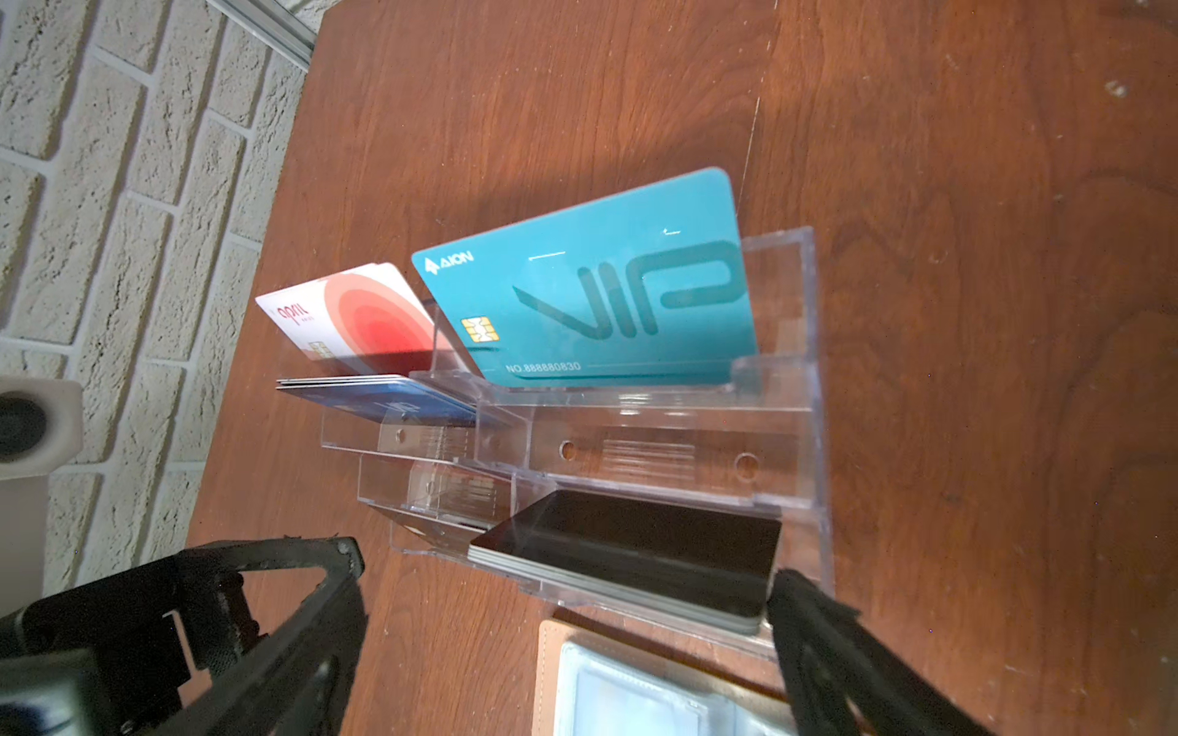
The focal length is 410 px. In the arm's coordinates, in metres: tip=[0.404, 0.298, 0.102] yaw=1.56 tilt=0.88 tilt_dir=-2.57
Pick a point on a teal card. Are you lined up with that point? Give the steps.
Teal card: pixel (599, 299)
Going straight down, the gripper lands at: (686, 534)
Error right in the image ~ 0.013 m (as if seen from straight overhead; perspective puts the point's pixel left of the landing spot)
Error up in the image ~ 0.063 m
Image right, in the arm's axes = (cos(yaw), sin(yaw)) = (cos(1.56), sin(1.56)) = (0.011, 1.000)
Image up, in the arm's axes = (-sin(yaw), cos(yaw)) = (-1.000, 0.011)
Move = error right * image right + error up * image up = 0.013 * (0.011, 1.000) + 0.063 * (-1.000, 0.011) = (-0.063, 0.014) m
Goal = tip + move = (0.404, 0.298) + (-0.063, 0.014) = (0.341, 0.312) m
Distance to move = sqrt((-0.063)**2 + 0.014**2) = 0.065 m
Lined up (within 0.02 m)? 0.065 >= 0.02, so no
